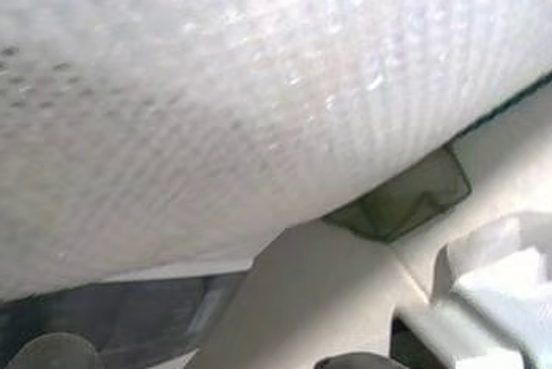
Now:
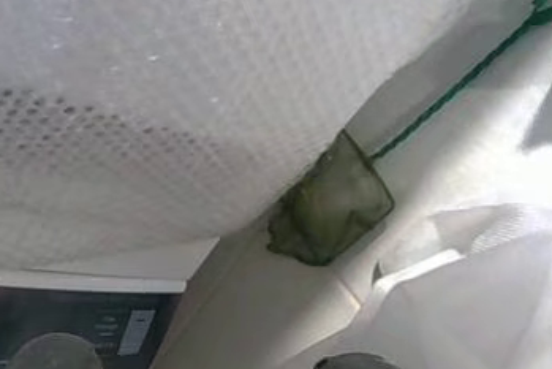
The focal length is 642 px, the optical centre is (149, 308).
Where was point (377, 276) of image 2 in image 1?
[443, 264]
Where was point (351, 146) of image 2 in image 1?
hidden
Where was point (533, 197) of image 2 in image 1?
out of view
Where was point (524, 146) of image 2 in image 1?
out of view
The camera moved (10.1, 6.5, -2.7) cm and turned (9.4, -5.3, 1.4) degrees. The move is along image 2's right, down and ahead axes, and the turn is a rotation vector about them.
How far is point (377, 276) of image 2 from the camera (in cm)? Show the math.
In image 1: (443, 264)
Lens distortion: small
With the camera's turn undone = (443, 264) rotated by (-9.4, 5.3, -1.4) degrees = (519, 362)
Shift in x = 519 - 377 = 142 px
Pixels from centre = 519 - 149 = 370 px
Depth = (focal length * move right - pixels from centre * move ahead) / shift = (642 * 10.1 - 370 * (-2.7)) / 142 = (6484.2 - (-999)) / 142 = 7483.2 / 142 = 52.7 cm
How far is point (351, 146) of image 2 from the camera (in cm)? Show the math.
In image 1: hidden, so can't triangulate
Depth ~ 52.9 cm
